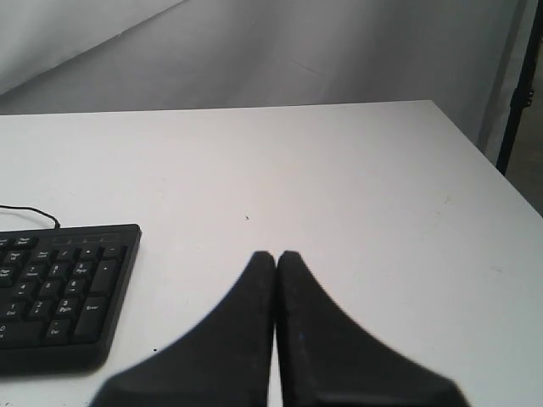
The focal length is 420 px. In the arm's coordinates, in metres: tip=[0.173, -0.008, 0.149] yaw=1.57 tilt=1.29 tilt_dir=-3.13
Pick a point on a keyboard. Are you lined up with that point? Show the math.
Keyboard: at (63, 292)
Spot straight below the gripper: below the image
Offset right in the image ≈ -0.164 m
Offset up in the image ≈ 0.135 m
Image right, in the arm's axes = (cos(yaw), sin(yaw)) = (cos(1.57), sin(1.57)) = (0.001, 1.000)
Image up, in the arm's axes = (-sin(yaw), cos(yaw)) = (-1.000, 0.001)
Move = offset right × image right + offset up × image up = -0.164 × (0.001, 1.000) + 0.135 × (-1.000, 0.001) = (-0.135, -0.164) m
Goal = tip + move = (0.173, -0.008) + (-0.135, -0.164) = (0.038, -0.172) m
Length of the move = √((-0.135)² + (-0.164)²) = 0.212 m
Lined up (within 0.02 m)? 0.212 ≥ 0.02, so no
